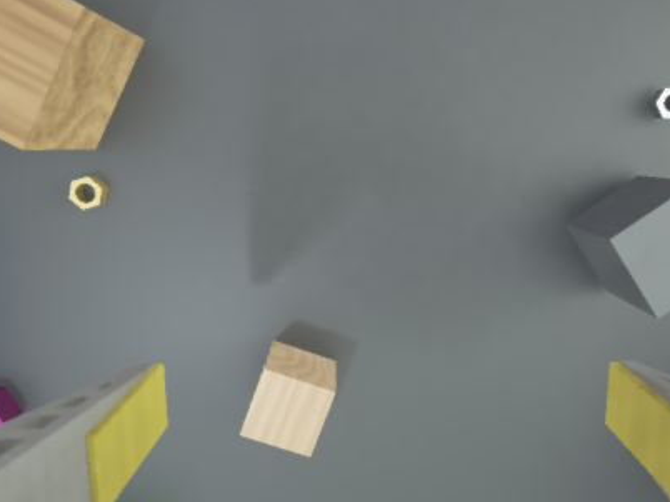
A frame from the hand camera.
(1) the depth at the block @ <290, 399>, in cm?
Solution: The camera is 16.6 cm from the block @ <290, 399>.
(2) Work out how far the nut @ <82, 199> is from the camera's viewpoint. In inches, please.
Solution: Approximately 6.9 in.
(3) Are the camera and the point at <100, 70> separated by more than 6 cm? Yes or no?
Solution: yes
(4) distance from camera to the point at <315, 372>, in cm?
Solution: It's roughly 17.5 cm from the lens.
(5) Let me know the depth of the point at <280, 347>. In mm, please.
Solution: The camera is 184 mm from the point at <280, 347>.
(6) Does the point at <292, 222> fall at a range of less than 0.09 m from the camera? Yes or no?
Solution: no
